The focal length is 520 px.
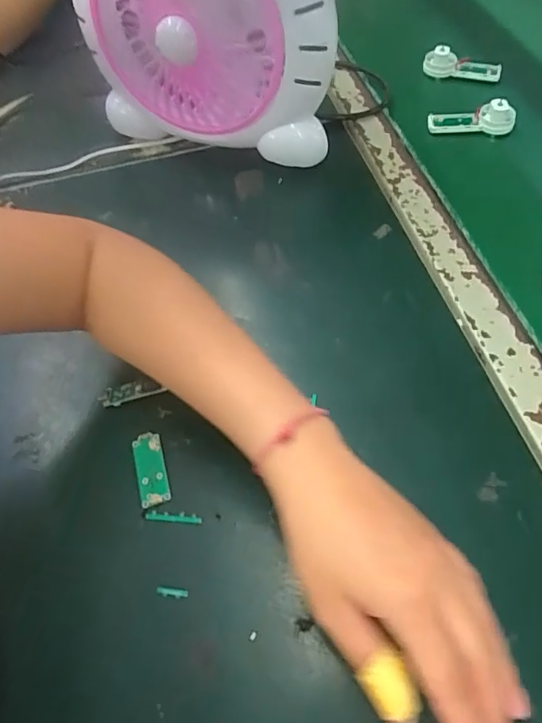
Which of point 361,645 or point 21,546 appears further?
point 21,546

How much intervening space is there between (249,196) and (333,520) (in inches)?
14.24

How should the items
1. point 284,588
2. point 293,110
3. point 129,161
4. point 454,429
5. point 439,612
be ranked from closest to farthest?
point 439,612
point 284,588
point 454,429
point 293,110
point 129,161

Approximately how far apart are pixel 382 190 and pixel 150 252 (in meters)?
0.27

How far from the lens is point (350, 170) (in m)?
0.52

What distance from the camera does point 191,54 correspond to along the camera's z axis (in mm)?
432

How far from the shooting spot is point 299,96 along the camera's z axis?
1.502 ft

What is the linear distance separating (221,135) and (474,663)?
47.4 cm

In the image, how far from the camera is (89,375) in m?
0.42

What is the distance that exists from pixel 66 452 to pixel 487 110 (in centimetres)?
52.7

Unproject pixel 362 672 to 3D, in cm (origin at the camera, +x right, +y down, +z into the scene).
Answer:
(4.2, 13.7, 24.9)

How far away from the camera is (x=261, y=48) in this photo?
43.3 centimetres

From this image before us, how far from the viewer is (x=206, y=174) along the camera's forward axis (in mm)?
550

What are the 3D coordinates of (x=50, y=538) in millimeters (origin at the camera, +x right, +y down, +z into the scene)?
(-142, 112, 366)

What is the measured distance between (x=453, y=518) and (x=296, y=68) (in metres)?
0.38

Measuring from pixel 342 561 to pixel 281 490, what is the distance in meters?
0.04

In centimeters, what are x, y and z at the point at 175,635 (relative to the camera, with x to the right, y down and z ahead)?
(-5.4, 15.6, 32.9)

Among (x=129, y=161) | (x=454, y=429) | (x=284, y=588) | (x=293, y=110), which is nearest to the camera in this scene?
(x=284, y=588)

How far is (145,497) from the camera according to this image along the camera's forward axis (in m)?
0.37

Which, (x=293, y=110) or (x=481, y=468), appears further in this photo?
(x=293, y=110)

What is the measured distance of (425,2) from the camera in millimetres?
744

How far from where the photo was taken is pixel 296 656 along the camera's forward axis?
31.9 cm

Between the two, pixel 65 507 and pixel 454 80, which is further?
pixel 454 80
